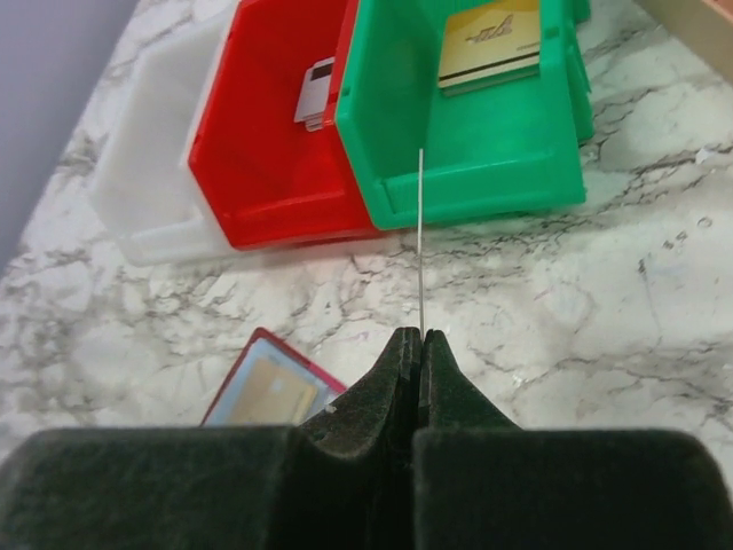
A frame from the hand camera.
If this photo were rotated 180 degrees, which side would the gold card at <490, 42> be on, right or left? Left.
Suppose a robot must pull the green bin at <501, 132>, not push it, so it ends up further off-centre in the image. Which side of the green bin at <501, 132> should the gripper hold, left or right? Right.
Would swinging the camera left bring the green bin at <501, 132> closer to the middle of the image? No.
